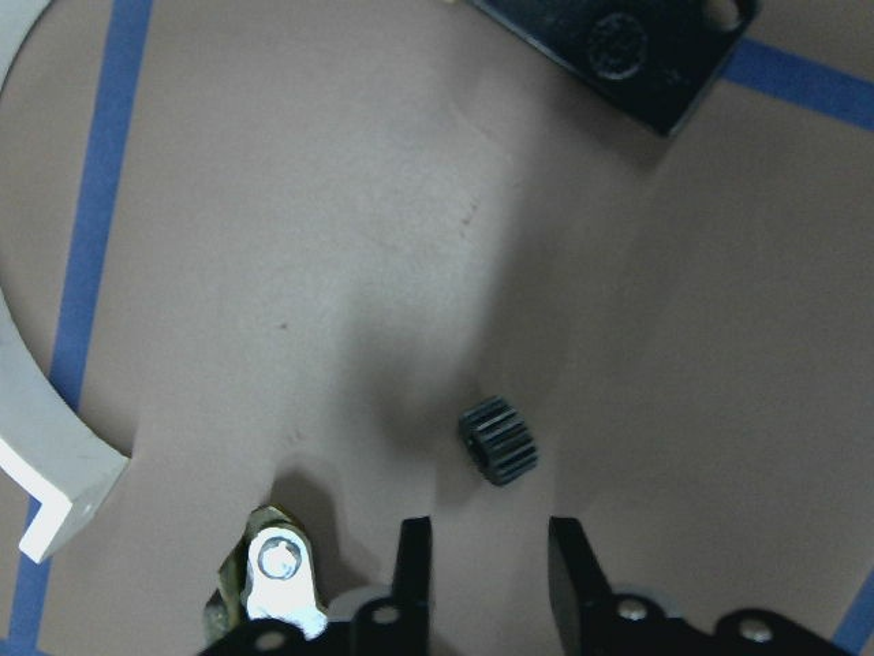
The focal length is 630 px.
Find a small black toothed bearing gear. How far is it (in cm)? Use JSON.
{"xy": [496, 436], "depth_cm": 17.4}
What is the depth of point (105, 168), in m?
0.167
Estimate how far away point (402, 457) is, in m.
0.183
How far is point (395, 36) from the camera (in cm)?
15.4
